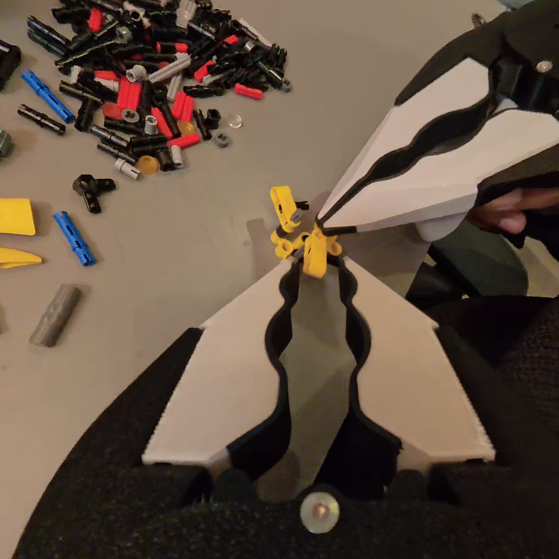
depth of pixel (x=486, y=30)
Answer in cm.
15.3
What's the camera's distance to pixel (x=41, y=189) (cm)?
15.8
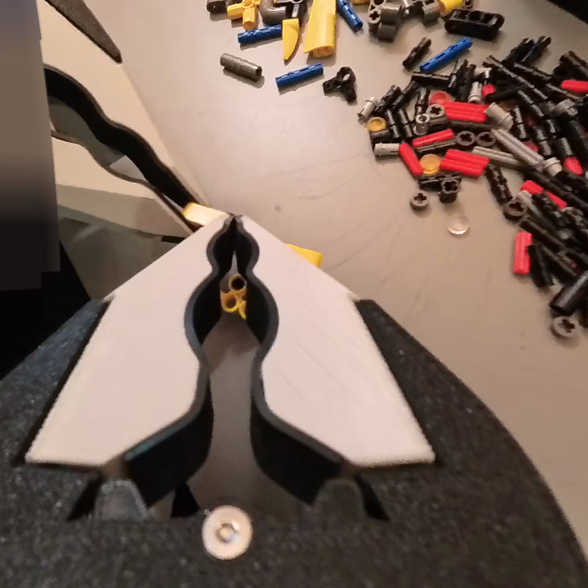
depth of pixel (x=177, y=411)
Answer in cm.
7.1
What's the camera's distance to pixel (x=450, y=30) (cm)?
20.3
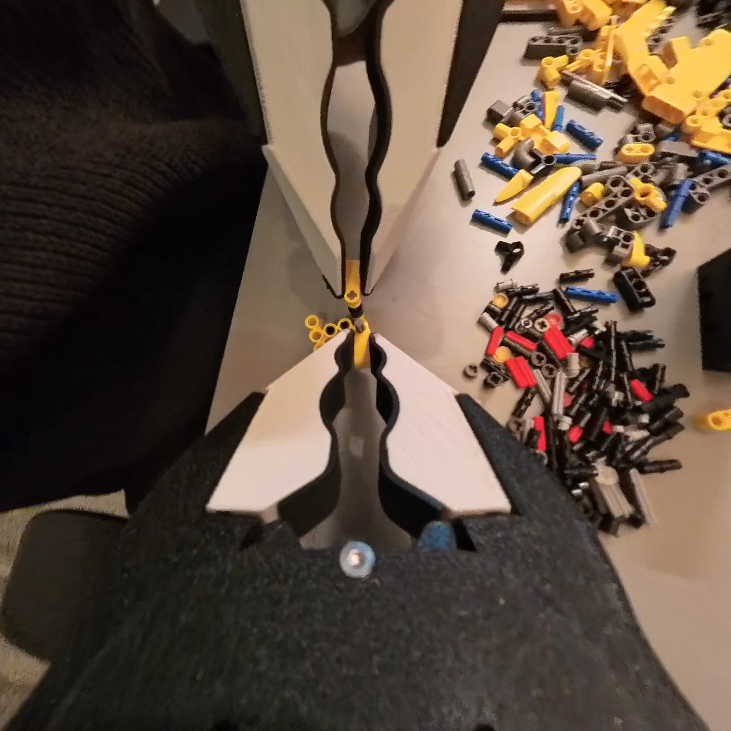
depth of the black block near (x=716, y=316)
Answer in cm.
14.7
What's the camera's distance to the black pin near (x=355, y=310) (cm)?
15.9
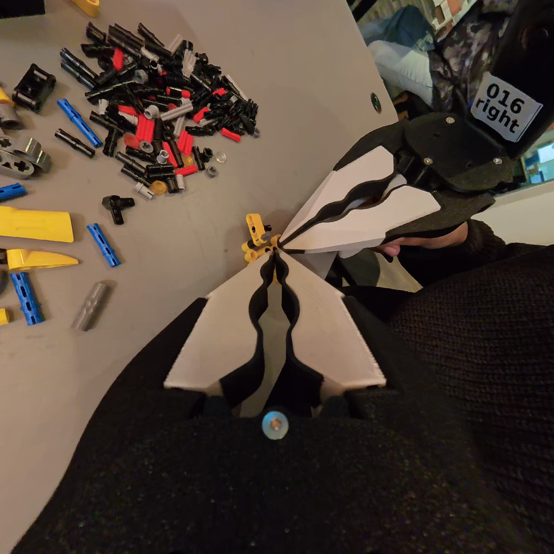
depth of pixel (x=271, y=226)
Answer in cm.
20.5
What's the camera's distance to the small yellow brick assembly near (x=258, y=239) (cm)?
16.9
